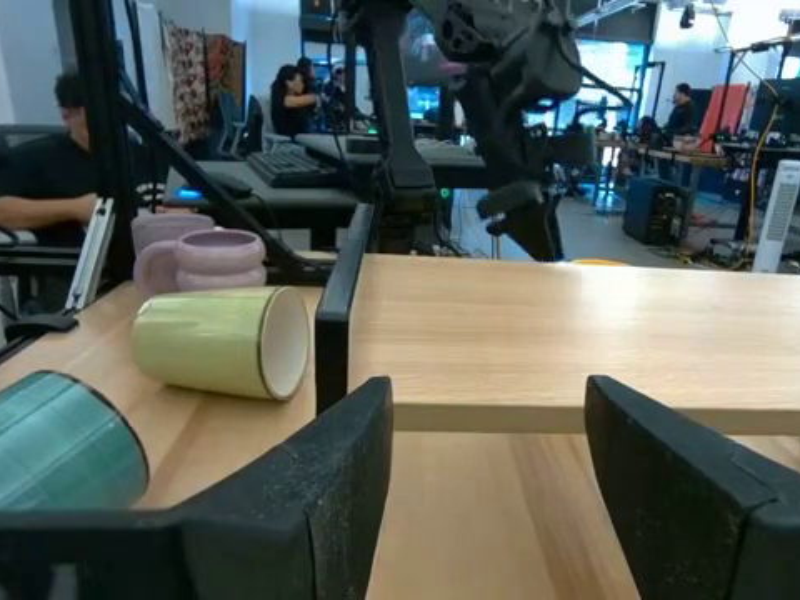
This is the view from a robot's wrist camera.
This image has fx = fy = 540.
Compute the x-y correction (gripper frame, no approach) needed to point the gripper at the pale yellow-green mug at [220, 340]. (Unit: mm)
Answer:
187 mm left; 121 mm down
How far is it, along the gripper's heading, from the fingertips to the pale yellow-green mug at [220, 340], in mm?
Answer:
288 mm
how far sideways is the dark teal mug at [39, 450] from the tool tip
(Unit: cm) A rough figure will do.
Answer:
21 cm left
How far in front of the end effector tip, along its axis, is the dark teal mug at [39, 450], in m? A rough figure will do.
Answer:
0.12 m
